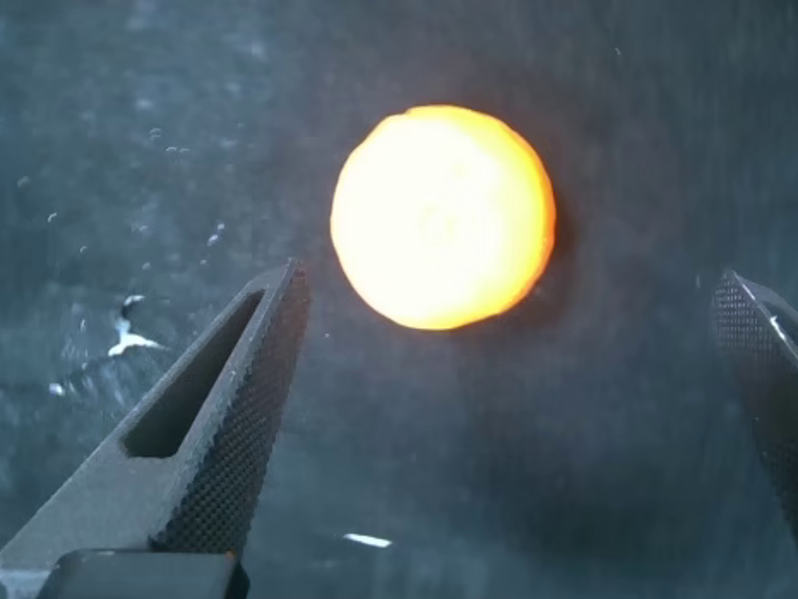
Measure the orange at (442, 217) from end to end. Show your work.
Real size ≈ 6.9 cm
Edges: (442, 106), (442, 329)
Apparent size = 329 − 106 = 223 px
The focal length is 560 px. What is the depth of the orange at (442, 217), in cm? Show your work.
Distance from the camera = focal length × real size / apparent size = 560 × 6.9 / 223 = 17.3 cm
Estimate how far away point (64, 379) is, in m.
0.241
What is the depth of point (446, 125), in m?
0.165
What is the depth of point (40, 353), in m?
0.239
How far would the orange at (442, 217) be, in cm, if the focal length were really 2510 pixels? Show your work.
Distance from the camera = focal length × real size / apparent size = 2510 × 6.9 / 223 = 77.7 cm
